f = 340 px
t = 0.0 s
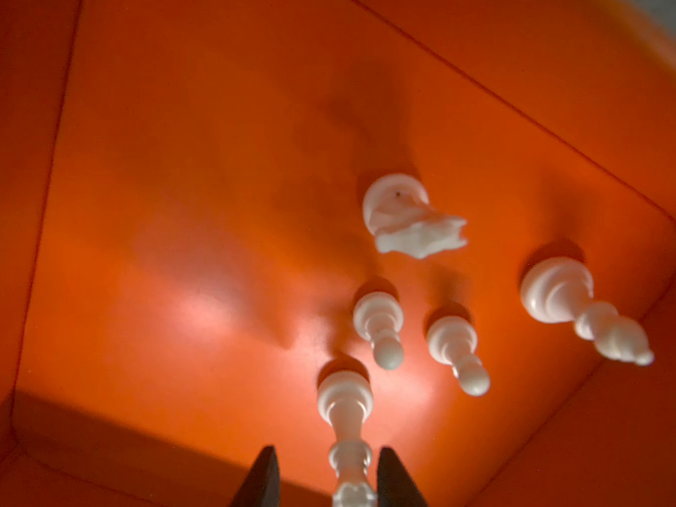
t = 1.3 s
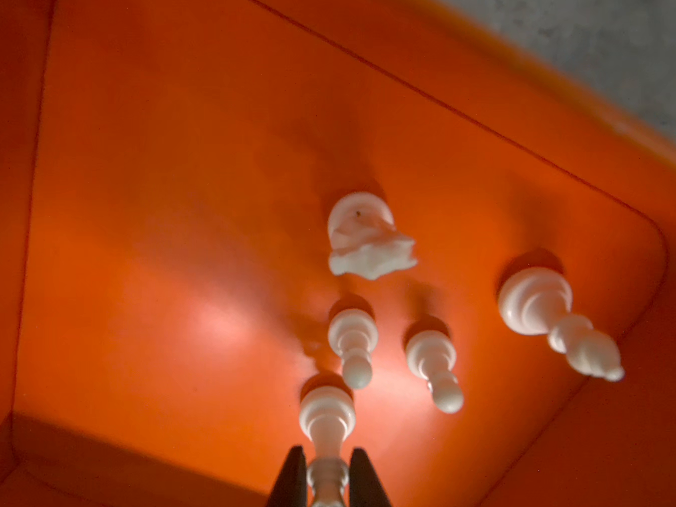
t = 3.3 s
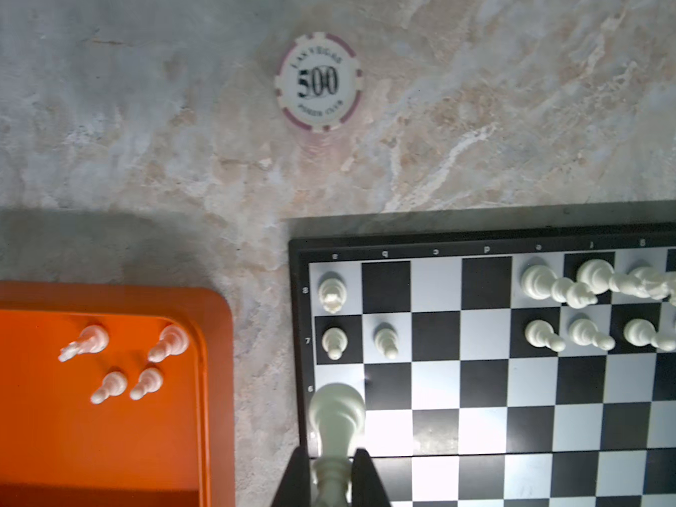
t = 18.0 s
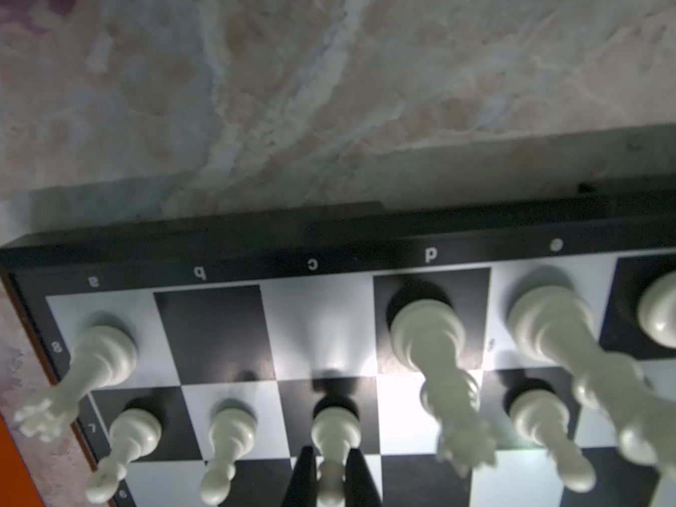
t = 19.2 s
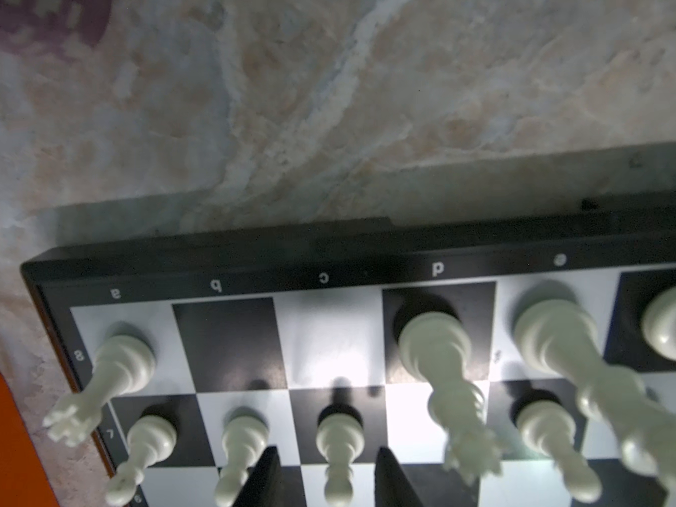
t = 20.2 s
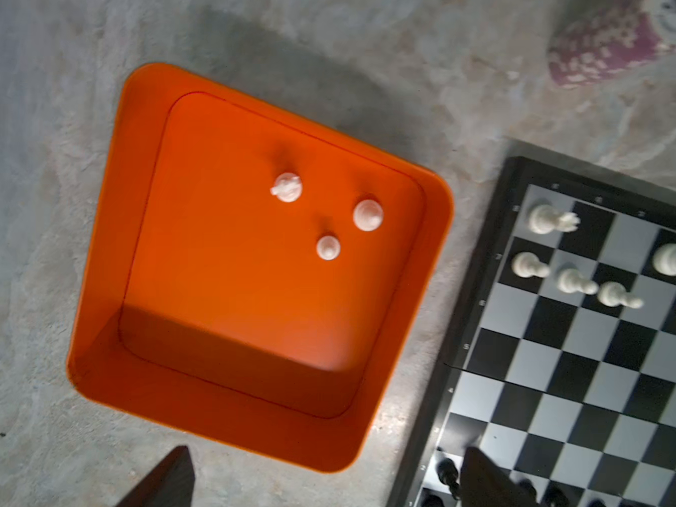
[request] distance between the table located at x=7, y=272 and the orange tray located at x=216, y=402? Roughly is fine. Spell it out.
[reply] One hundred seventy-five millimetres.
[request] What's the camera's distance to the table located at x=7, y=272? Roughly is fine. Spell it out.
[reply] Two hundred thirty-four millimetres.
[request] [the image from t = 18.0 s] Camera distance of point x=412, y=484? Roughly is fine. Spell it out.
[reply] One hundred nineteen millimetres.
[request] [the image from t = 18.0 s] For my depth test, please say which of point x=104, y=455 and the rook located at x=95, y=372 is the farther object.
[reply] Point x=104, y=455.
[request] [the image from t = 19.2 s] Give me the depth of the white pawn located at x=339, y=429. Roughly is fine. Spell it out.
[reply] One hundred six millimetres.
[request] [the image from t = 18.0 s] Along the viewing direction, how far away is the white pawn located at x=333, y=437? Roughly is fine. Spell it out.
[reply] One hundred three millimetres.
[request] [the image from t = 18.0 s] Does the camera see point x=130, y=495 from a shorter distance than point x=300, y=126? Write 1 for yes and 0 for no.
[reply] 0
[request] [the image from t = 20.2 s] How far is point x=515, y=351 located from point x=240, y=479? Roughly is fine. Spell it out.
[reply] Two hundred thirty-five millimetres.
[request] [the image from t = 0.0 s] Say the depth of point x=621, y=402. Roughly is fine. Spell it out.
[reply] One hundred eleven millimetres.
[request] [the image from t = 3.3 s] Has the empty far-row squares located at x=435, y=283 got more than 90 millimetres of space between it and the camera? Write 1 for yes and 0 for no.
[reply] 1
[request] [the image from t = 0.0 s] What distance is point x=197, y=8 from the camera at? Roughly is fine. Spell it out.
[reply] Eighty-one millimetres.
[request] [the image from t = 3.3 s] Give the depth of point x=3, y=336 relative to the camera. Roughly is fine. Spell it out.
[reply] Two hundred thirty millimetres.
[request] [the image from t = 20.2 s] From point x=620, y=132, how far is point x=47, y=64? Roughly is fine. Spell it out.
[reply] Three hundred eighty-five millimetres.
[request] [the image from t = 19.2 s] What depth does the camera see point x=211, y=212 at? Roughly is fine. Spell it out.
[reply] One hundred eight millimetres.
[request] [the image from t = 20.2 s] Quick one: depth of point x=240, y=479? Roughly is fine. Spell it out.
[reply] Two hundred sixty-eight millimetres.
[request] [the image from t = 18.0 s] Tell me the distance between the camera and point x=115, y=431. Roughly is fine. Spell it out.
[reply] One hundred five millimetres.
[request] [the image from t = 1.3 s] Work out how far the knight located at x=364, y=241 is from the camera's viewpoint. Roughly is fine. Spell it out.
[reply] Seventy-three millimetres.
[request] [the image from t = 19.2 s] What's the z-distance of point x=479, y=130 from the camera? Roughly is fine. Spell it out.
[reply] Ninety-nine millimetres.
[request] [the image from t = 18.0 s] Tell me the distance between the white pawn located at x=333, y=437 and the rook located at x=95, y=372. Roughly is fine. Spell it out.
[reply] Seventy-one millimetres.
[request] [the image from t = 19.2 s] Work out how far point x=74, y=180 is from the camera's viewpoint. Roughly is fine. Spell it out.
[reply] One hundred six millimetres.
